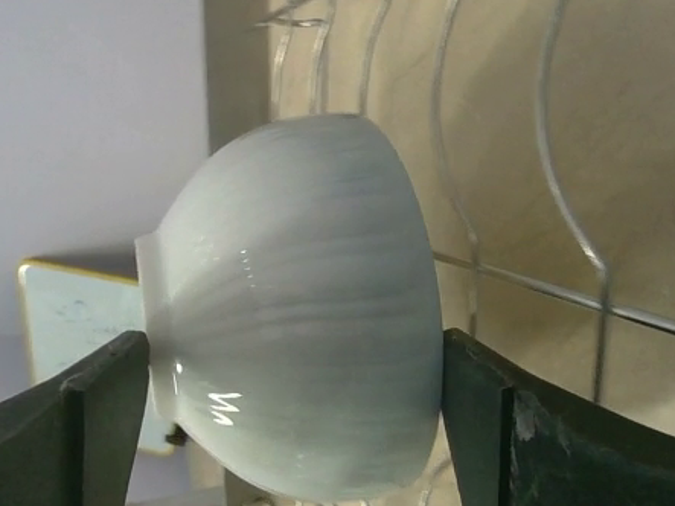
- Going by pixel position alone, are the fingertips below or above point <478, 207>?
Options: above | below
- below
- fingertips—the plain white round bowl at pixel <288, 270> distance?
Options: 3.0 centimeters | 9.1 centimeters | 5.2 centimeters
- 3.0 centimeters
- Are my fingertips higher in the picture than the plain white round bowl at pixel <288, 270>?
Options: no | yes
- no
